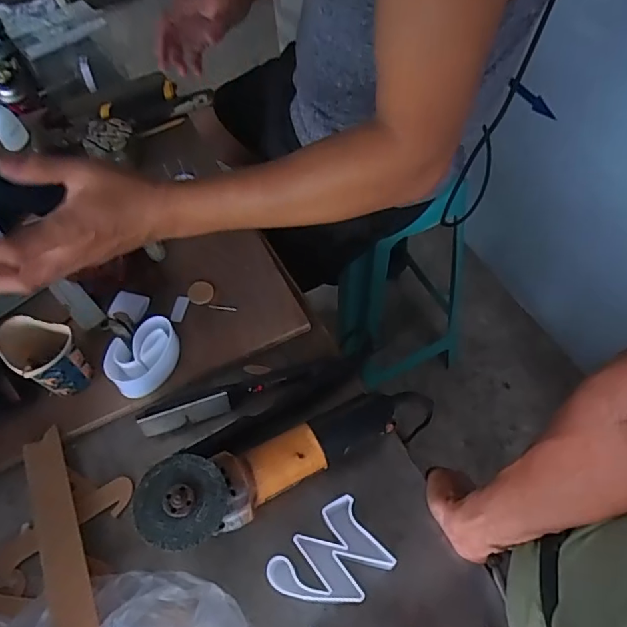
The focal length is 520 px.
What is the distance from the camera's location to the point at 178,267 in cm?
71.5

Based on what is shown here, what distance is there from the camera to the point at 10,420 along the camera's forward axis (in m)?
0.611

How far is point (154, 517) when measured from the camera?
0.476 m

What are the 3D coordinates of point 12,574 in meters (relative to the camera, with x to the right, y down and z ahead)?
(-0.315, 0.274, 0.537)

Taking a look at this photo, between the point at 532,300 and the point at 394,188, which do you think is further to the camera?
the point at 532,300

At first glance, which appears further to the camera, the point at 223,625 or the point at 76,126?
the point at 76,126

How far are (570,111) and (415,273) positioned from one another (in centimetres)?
53.4

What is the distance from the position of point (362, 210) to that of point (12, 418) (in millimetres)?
470

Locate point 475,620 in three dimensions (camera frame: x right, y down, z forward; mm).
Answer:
(162, 306, 501)

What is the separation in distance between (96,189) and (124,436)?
1.017 ft

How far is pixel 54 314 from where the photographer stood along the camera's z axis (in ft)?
2.185

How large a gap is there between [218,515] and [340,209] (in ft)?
1.020

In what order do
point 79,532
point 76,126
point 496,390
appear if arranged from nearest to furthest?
1. point 79,532
2. point 76,126
3. point 496,390

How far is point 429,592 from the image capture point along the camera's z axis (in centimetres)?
51.6

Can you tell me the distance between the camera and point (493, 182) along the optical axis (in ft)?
4.817

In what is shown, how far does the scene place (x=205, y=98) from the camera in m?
0.867

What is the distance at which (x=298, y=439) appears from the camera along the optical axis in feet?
1.772

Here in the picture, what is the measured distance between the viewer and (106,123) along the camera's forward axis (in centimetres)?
80.2

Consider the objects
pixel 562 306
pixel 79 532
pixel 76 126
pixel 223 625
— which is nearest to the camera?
pixel 223 625

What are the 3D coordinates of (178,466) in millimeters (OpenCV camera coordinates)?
(-131, 149, 500)

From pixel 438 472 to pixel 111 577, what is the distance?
0.355 meters

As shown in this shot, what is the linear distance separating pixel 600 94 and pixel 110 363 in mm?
1220

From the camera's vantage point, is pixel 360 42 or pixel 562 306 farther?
pixel 562 306
